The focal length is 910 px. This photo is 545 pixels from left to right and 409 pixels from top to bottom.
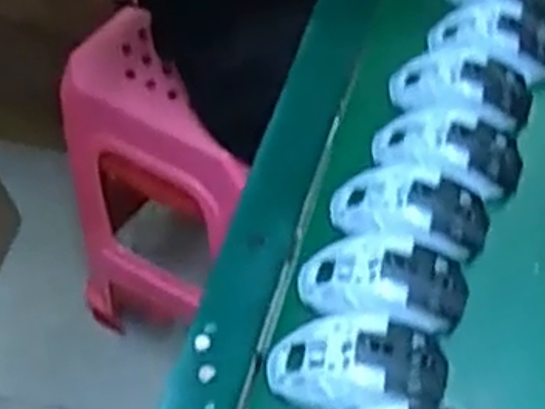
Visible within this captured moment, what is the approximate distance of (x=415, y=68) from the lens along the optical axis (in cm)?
75.3

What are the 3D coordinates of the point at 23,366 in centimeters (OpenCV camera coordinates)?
(-39.3, 26.1, 153.7)

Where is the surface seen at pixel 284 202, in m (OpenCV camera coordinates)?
(0.010, -0.002, 0.698)

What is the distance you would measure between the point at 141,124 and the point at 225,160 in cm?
11.1

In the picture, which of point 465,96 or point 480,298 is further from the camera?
point 465,96

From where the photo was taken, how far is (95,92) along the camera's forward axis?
1142 millimetres

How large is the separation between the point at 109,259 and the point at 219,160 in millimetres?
385

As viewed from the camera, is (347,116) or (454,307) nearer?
(454,307)

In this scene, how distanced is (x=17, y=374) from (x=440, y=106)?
1.033 metres

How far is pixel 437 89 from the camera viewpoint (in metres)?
0.736

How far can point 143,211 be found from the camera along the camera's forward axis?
1545mm

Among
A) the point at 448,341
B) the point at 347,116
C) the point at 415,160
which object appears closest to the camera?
the point at 448,341

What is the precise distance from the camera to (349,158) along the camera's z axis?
0.745 m

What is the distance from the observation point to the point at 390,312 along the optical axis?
60.8 centimetres

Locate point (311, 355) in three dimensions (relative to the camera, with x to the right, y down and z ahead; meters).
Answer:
(0.026, 0.099, 0.596)

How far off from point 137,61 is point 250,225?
52.9cm

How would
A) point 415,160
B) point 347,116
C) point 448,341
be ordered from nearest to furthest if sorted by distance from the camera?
1. point 448,341
2. point 415,160
3. point 347,116

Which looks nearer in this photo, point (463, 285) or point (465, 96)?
point (463, 285)

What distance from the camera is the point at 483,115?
71.1cm

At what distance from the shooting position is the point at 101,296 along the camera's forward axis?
1520 mm

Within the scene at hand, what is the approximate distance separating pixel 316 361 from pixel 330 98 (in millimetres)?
259

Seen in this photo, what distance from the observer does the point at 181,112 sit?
1.115m
